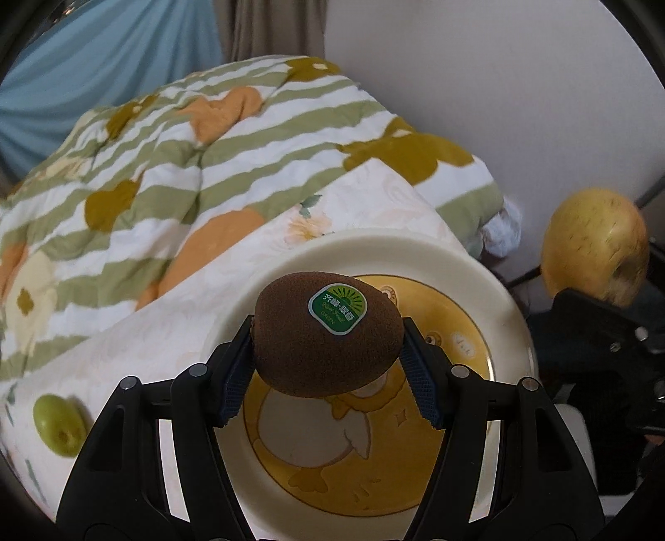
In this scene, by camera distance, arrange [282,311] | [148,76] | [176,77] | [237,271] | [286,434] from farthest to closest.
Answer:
[176,77]
[148,76]
[237,271]
[286,434]
[282,311]

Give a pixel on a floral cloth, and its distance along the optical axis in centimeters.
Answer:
[137, 332], 14.7 centimeters

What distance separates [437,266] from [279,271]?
9.6 centimetres

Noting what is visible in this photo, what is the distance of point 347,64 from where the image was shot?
81.5cm

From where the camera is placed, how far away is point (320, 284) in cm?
9.3

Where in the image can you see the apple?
(594, 245)

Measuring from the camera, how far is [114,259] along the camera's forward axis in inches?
11.73

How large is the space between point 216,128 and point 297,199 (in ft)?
1.10

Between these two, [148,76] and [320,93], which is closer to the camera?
[320,93]

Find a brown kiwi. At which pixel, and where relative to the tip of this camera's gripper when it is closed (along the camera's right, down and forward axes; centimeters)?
(328,336), offset (-0.1, -0.8, -4.9)

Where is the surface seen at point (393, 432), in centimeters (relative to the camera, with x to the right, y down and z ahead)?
(3.7, 10.5, 12.2)

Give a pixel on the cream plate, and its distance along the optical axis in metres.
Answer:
(416,258), 0.152 metres

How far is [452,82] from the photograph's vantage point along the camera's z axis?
50.7cm

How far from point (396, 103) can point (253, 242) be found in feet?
2.58

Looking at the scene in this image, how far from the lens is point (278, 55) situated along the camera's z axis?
0.79m

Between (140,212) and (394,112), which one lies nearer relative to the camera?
(140,212)

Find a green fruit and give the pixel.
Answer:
(57,425)

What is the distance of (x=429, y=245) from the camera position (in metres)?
0.15

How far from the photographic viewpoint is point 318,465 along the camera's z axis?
110 mm

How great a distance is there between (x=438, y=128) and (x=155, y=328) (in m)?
0.79

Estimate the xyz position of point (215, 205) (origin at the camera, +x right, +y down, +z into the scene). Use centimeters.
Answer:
(-20.6, -8.8, 41.8)

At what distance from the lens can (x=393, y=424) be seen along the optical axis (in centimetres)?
12.4
